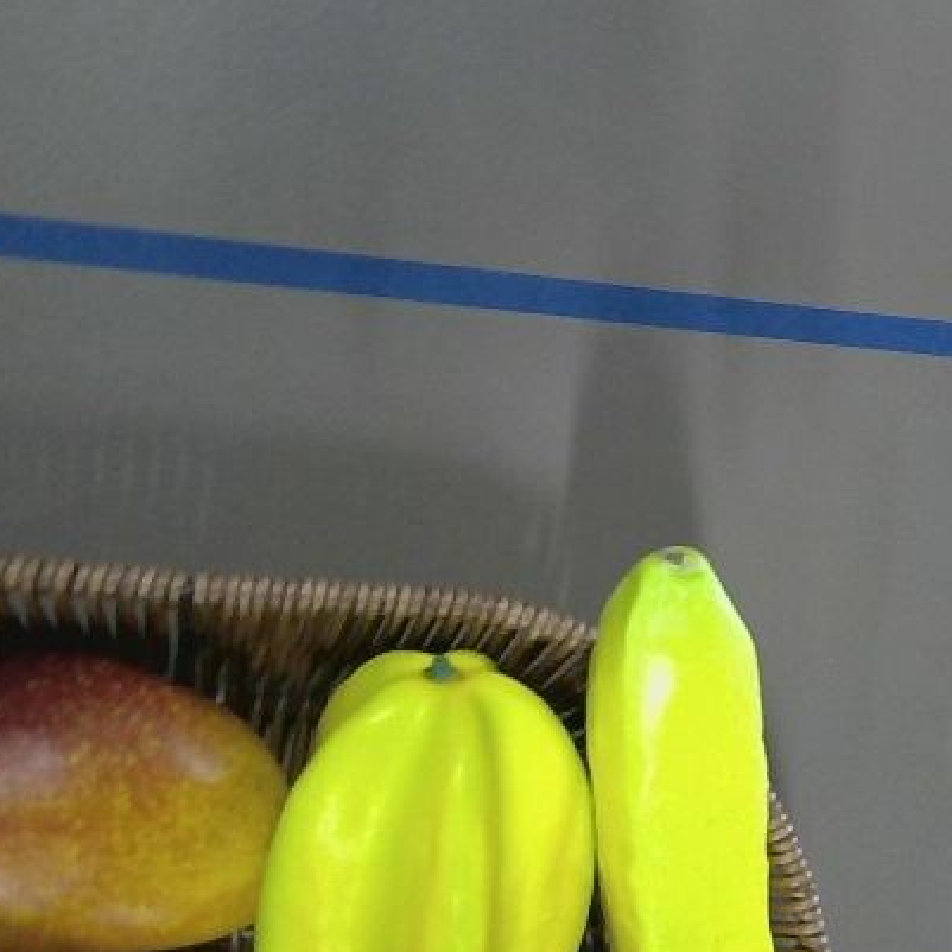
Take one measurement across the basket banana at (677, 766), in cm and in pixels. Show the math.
Physical size ≈ 3.7 cm
Endpoints: (591, 774), (768, 759)
Size in the image = √((768 − 591)² + (774 − 759)²) = 178 px
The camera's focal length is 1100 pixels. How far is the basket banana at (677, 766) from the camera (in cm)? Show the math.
Distance from the camera = focal length × physical size ÷ size in the image = 1100 × 3.7 ÷ 178 = 22.9 cm
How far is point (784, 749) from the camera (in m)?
0.314
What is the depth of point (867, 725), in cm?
32.1
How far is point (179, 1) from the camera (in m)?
0.270
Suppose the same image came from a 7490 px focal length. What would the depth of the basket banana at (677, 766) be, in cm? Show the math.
Distance from the camera = focal length × physical size ÷ size in the image = 7490 × 3.7 ÷ 178 = 155.7 cm
